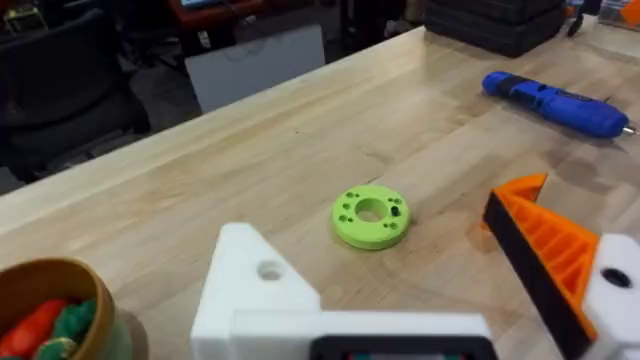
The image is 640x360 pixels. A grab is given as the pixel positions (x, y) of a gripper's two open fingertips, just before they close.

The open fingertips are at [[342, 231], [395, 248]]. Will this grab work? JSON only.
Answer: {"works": false, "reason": "finger_hits_object"}

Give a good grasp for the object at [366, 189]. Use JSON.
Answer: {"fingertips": [[371, 219], [417, 222]]}

